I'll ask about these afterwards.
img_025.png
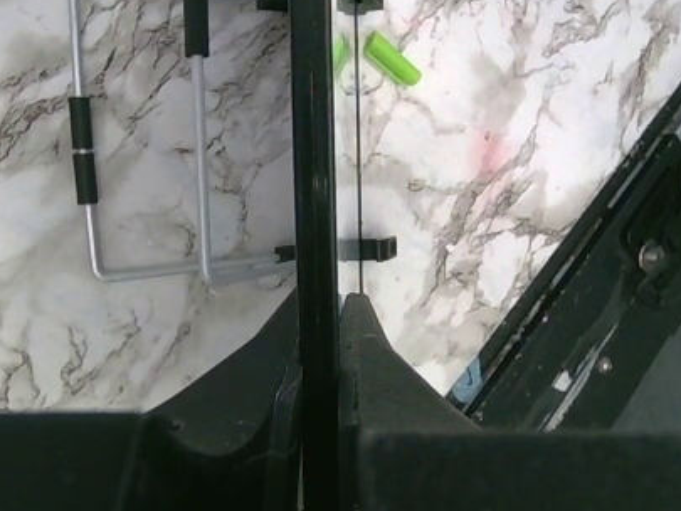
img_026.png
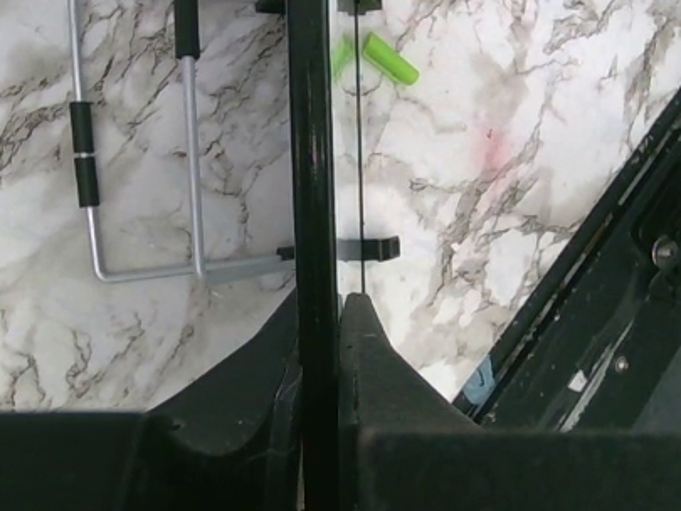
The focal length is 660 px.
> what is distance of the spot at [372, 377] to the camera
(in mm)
94 mm
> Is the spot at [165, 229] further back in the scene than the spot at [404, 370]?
yes
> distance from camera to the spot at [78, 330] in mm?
348 mm
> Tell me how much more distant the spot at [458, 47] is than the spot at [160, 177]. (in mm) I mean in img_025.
82 mm
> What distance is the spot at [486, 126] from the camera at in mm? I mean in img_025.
455 mm
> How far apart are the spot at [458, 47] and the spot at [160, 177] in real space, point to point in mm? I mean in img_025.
218 mm
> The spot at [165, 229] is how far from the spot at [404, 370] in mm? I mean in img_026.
289 mm
